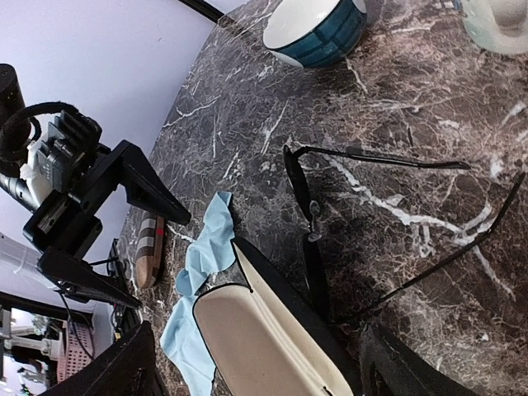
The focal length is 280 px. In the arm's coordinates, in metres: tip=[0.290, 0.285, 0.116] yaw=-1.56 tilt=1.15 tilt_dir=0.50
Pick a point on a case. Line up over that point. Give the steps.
Case: at (264, 338)
Where the gripper would land: (376, 332)
Error right in the picture ≈ -0.098 m
Error up in the picture ≈ 0.001 m
Picture right, in the arm's axes = (cos(yaw), sin(yaw)) = (cos(-1.56), sin(-1.56)) = (0.011, -1.000)
Picture up, in the arm's axes = (-sin(yaw), cos(yaw)) = (1.000, 0.011)
Move = error right · picture right + error up · picture up = -0.098 · (0.011, -1.000) + 0.001 · (1.000, 0.011) = (0.000, 0.098) m
New position = tip + move = (0.290, 0.285) + (0.000, 0.098) = (0.290, 0.383) m
Distance to move = √(0.000² + 0.098²) = 0.098 m
Lined up already (within 0.02 m)? 0.098 ≥ 0.02, so no
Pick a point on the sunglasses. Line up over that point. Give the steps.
Sunglasses: at (307, 216)
Where the gripper would land: (376, 332)
Error right in the picture ≈ -0.046 m
Error up in the picture ≈ 0.097 m
Picture right, in the arm's axes = (cos(yaw), sin(yaw)) = (cos(-1.56), sin(-1.56)) = (0.011, -1.000)
Picture up, in the arm's axes = (-sin(yaw), cos(yaw)) = (1.000, 0.011)
Move = error right · picture right + error up · picture up = -0.046 · (0.011, -1.000) + 0.097 · (1.000, 0.011) = (0.096, 0.047) m
New position = tip + move = (0.290, 0.285) + (0.096, 0.047) = (0.386, 0.332) m
Distance to move = √(0.096² + 0.047²) = 0.107 m
Lined up already (within 0.02 m)? 0.107 ≥ 0.02, so no
